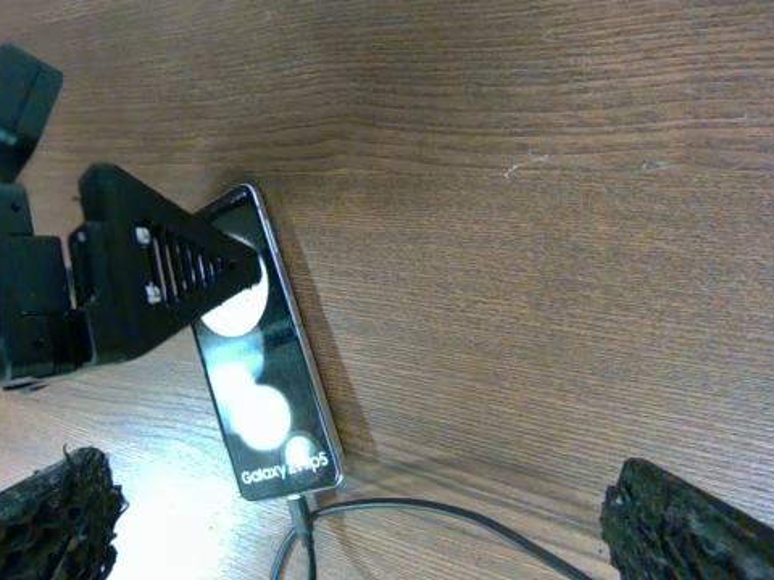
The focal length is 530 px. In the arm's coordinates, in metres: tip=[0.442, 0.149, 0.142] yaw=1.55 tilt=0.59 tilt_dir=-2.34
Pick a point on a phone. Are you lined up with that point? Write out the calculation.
Phone: at (252, 340)
Where the gripper would land: (519, 359)
Gap right in the picture ~ -0.137 m
Gap up in the picture ~ -0.001 m
Picture right, in the arm's axes = (cos(yaw), sin(yaw)) = (cos(1.55), sin(1.55)) = (0.021, 1.000)
Picture up, in the arm's axes = (-sin(yaw), cos(yaw)) = (-1.000, 0.021)
Move = gap right * picture right + gap up * picture up = -0.137 * (0.021, 1.000) + (-0.001) * (-1.000, 0.021) = (-0.002, -0.137) m
Goal = tip + move = (0.442, 0.149) + (-0.002, -0.137) = (0.440, 0.012) m
Distance to move = sqrt((-0.002)**2 + (-0.137)**2) = 0.137 m
Lined up (within 0.02 m)? 0.137 >= 0.02, so no
